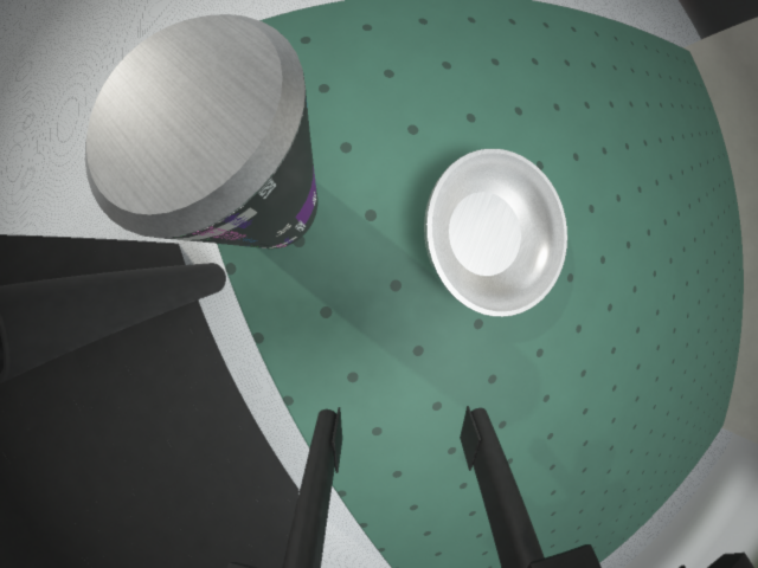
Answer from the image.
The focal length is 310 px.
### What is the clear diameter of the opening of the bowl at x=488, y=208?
96 millimeters

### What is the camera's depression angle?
79 degrees

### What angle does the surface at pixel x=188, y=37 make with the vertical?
90 degrees

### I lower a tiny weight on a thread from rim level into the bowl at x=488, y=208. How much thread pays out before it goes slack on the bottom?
24 millimeters

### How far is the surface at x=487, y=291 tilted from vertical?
55 degrees

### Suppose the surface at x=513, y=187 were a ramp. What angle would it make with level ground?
33 degrees

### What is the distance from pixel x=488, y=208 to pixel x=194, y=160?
185 millimeters

